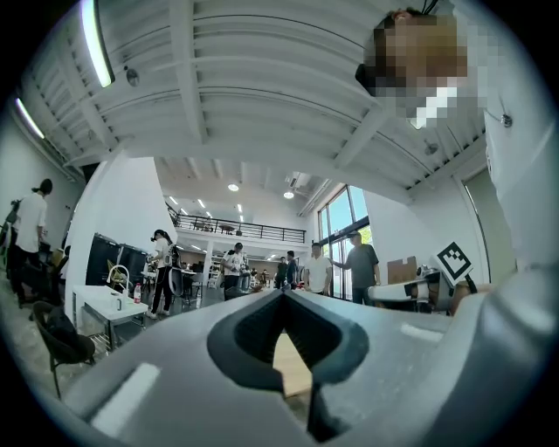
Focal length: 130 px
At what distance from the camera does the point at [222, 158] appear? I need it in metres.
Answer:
1.526 m
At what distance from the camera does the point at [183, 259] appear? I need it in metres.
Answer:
6.904 m
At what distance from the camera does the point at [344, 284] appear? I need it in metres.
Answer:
4.156 m
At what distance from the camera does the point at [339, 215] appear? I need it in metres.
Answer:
5.226 m
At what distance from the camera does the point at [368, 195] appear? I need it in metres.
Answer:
3.351 m
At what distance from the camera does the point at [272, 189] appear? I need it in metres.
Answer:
7.605 m
